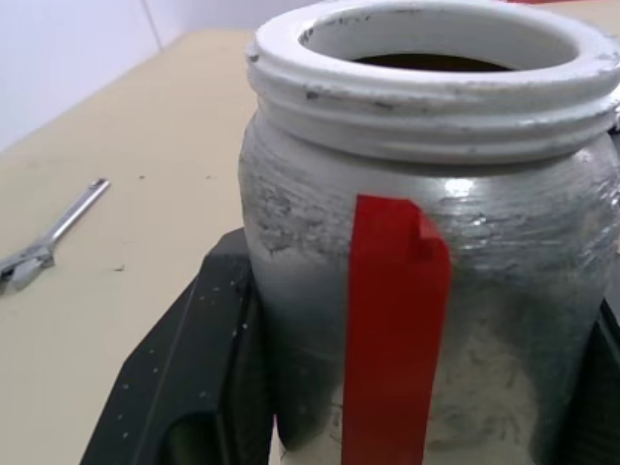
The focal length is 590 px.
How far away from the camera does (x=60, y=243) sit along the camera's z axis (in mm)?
472

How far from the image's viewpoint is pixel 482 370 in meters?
0.06

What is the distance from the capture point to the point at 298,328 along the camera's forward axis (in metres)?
0.07

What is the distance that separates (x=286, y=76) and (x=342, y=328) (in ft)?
0.09

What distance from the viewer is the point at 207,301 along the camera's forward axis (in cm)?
7.1

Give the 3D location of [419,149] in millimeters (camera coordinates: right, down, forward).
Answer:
(10, -8, 54)

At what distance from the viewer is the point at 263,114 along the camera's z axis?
2.50 inches

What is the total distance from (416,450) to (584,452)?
0.02 metres

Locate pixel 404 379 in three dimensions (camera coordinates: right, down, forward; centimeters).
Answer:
(1.0, 1.5, 6.2)

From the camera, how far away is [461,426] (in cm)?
6.5

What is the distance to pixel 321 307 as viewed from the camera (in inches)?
2.47

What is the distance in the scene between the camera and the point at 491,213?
0.181 ft

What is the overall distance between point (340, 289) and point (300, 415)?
22mm

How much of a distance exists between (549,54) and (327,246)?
0.117 ft

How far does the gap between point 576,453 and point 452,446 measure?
0.02 m

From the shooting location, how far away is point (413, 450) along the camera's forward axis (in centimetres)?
6.7

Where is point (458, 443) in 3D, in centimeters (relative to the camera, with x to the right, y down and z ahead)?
(1.7, 2.4, 6.6)
